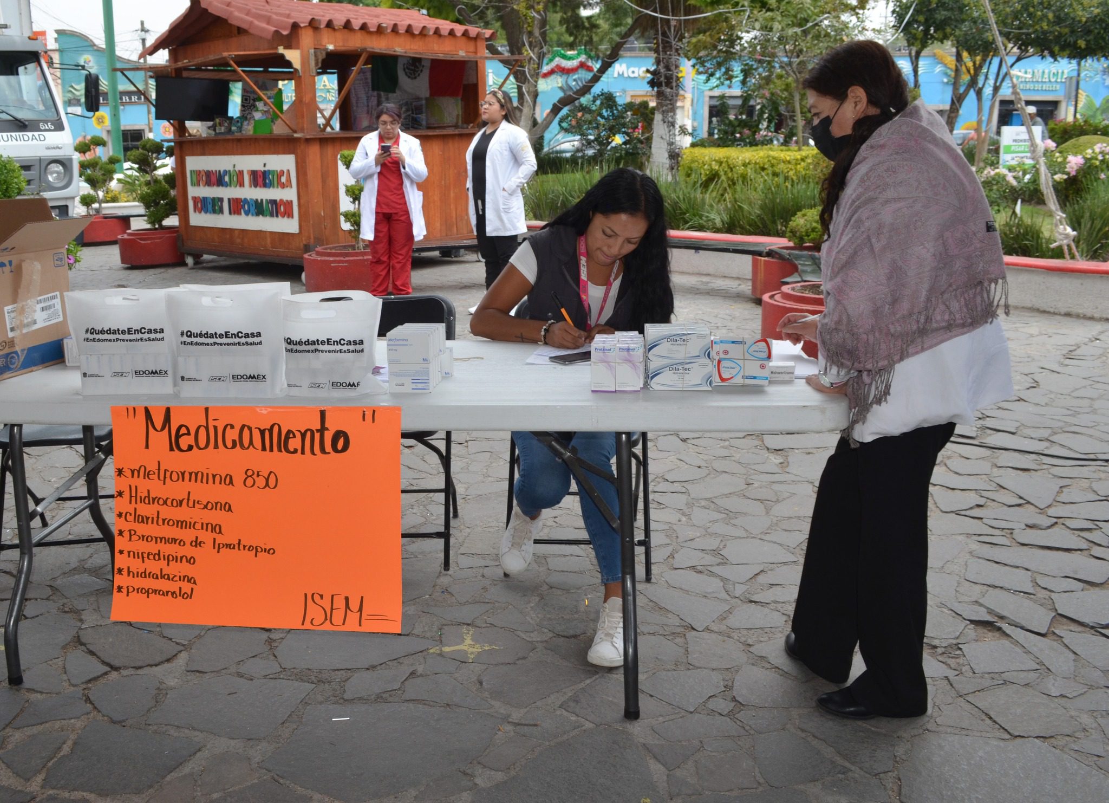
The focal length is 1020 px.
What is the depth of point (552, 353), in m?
3.117
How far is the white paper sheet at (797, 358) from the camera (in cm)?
296.0
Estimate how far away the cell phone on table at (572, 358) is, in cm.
303.3
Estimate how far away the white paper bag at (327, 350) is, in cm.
254.3
